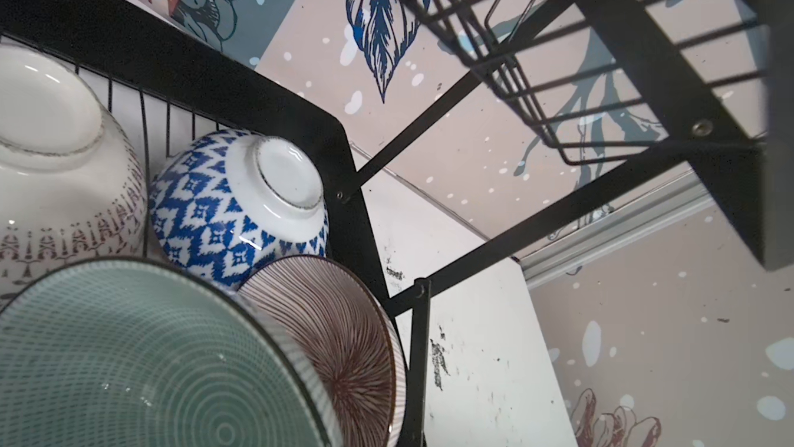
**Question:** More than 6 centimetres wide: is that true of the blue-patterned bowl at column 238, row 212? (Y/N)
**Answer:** Y.

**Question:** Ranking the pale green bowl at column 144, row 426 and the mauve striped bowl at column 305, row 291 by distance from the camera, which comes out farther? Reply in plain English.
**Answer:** It's the mauve striped bowl.

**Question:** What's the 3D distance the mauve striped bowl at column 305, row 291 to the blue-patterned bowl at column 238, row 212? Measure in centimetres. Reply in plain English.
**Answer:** roughly 5.2 centimetres

